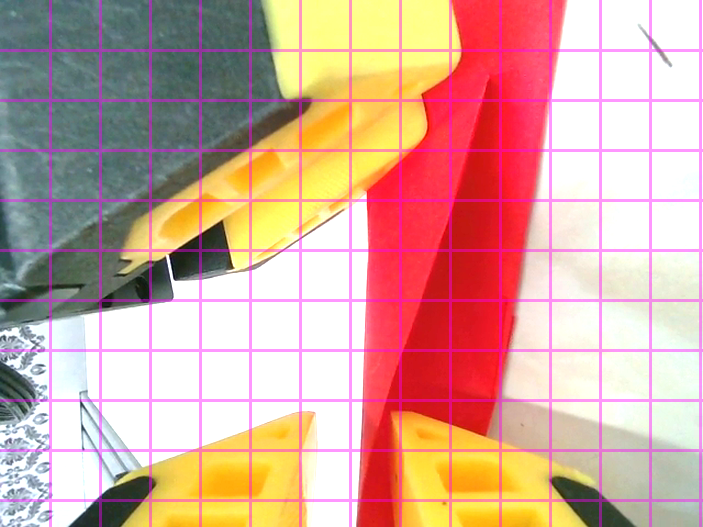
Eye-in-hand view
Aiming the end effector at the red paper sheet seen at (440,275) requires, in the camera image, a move up.
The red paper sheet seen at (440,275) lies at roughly 4.1 inches from the camera.
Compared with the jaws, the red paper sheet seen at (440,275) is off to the right.
